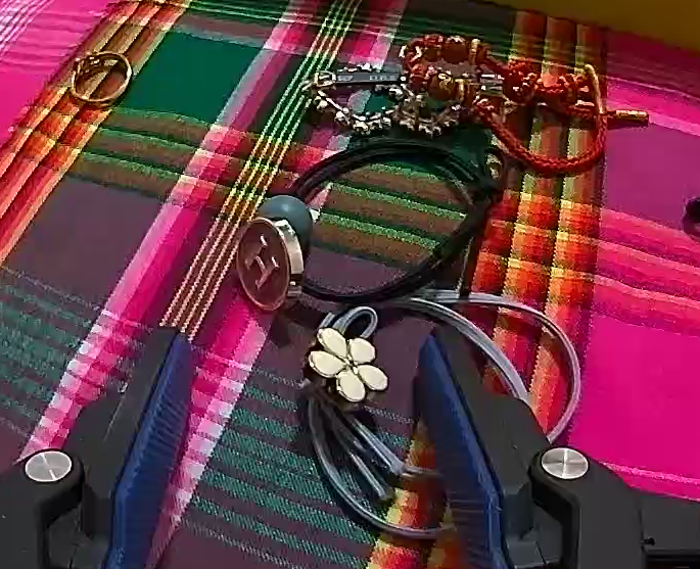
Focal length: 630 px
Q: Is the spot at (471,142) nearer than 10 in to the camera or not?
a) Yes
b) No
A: a)
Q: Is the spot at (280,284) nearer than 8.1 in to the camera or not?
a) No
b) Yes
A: b)
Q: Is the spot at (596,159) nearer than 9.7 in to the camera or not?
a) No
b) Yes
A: b)
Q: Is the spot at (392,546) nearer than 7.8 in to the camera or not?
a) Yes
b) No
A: a)
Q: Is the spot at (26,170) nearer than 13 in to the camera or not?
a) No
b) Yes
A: b)
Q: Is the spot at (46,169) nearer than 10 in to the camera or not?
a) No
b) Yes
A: b)
